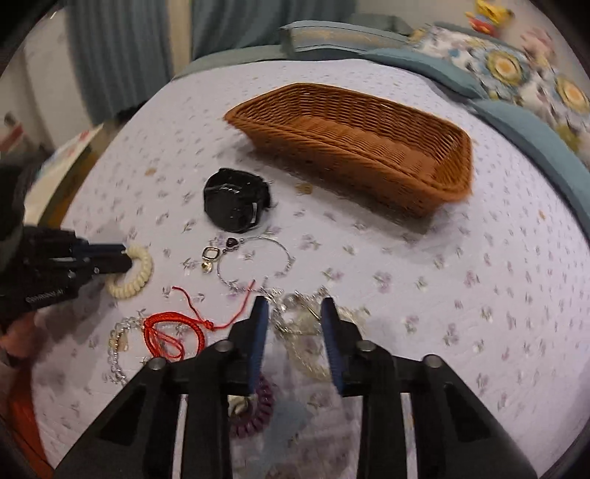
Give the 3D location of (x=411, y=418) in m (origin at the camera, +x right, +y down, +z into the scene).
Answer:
(0.074, 0.110, 0.098)

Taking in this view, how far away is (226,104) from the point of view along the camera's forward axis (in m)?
0.406

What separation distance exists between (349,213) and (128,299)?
0.714 ft

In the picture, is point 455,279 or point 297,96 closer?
point 455,279

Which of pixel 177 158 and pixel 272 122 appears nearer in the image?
pixel 177 158

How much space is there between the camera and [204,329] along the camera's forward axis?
0.143 metres

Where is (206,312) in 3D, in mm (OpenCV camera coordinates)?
(-64, 48, 152)

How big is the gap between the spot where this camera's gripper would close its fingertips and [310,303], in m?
0.031

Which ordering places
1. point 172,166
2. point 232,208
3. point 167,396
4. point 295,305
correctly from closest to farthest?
point 167,396 → point 295,305 → point 232,208 → point 172,166

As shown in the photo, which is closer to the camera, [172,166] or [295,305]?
[295,305]

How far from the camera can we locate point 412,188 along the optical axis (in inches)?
6.11

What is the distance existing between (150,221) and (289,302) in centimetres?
16.8

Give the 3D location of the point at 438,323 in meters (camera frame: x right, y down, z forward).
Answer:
(0.109, 0.059, 0.138)

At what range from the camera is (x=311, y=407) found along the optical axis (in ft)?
0.369

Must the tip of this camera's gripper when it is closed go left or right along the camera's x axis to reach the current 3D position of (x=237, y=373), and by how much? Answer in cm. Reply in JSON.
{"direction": "left", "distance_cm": 2.1}

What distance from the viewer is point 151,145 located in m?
0.308

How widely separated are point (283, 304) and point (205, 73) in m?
0.997

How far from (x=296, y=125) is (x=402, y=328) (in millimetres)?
305

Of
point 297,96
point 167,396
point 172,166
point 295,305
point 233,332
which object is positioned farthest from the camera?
point 297,96

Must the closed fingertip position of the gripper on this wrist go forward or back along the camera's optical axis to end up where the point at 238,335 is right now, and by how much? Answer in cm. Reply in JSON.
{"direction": "back", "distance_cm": 4.1}

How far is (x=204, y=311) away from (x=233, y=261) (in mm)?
48

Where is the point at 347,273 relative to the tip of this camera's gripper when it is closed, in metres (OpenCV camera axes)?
(0.040, -0.015, 0.043)

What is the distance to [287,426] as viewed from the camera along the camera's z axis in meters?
0.104

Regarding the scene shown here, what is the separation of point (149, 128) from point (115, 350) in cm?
44.4

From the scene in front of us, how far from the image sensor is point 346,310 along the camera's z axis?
15.3cm

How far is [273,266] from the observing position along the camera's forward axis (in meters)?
0.178

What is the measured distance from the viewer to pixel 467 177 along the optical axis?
0.500 feet
